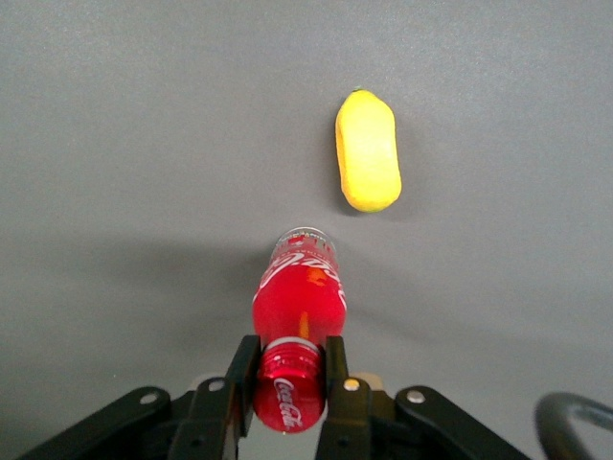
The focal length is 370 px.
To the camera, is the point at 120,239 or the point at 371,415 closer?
the point at 371,415

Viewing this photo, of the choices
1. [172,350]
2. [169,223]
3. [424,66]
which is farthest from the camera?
[172,350]

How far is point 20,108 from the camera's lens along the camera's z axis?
0.924ft

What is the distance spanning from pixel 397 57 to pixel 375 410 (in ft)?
0.84

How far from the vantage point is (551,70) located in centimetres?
27.9

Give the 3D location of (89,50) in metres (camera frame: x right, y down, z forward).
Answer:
(-0.166, -0.135, 0.273)

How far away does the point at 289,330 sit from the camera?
15.6 cm

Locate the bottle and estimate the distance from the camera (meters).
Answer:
(296, 293), 0.181 meters

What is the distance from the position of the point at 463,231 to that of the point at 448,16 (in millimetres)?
164

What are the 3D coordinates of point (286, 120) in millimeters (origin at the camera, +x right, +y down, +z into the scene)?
(-19, -85, 285)

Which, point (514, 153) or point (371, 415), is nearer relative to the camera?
point (371, 415)

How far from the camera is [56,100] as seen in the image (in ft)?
0.92

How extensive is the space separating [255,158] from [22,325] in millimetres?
253

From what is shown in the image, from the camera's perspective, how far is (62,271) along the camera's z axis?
1.016 ft

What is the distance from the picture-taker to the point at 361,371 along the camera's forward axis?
0.33 metres

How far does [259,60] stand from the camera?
276 mm

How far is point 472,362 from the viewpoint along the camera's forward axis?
329 millimetres

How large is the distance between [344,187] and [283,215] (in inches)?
2.42
